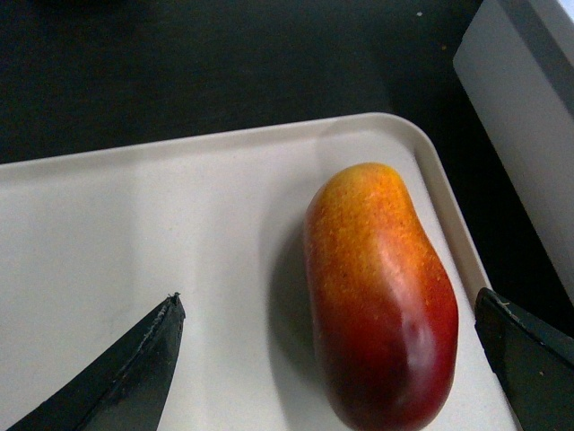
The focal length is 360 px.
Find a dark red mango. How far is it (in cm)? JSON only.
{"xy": [381, 300], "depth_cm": 13.1}
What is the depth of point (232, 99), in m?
0.248
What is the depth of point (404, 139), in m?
0.223
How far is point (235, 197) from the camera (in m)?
0.212
